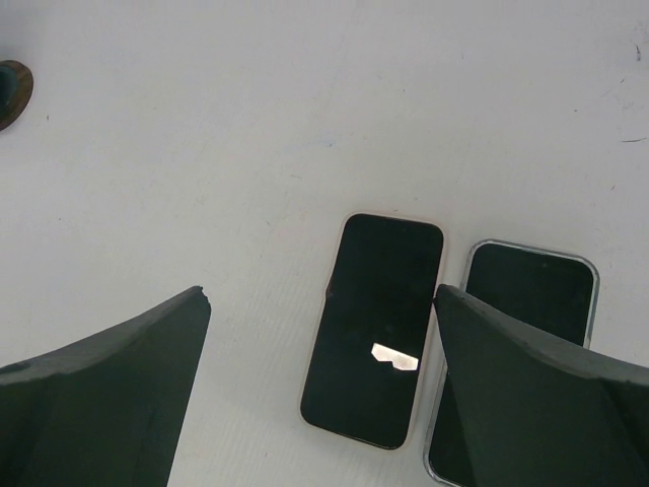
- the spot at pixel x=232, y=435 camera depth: 27 cm.
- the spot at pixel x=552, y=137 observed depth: 27 cm.
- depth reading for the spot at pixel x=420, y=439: 24 cm.
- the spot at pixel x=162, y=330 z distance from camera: 11 cm.
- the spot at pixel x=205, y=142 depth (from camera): 35 cm.
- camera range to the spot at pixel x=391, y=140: 30 cm.
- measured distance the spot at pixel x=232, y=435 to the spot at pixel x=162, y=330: 19 cm.
